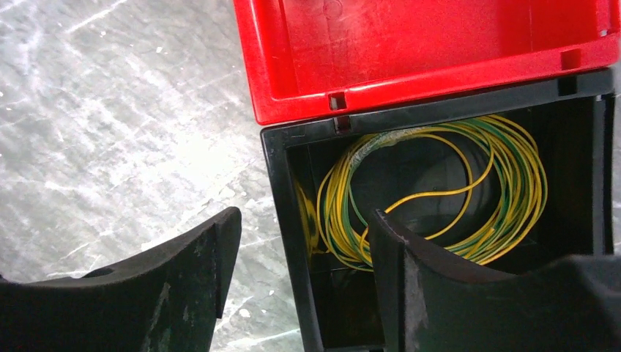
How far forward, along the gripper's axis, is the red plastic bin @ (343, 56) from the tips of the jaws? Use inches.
Roughly 4.0 inches ahead of the tips.
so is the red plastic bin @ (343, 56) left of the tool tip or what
No
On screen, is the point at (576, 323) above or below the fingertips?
In the photo, the point at (576, 323) is below the fingertips.
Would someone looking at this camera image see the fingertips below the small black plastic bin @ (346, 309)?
No.
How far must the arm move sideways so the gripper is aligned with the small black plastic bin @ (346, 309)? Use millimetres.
Something like 23 millimetres right.
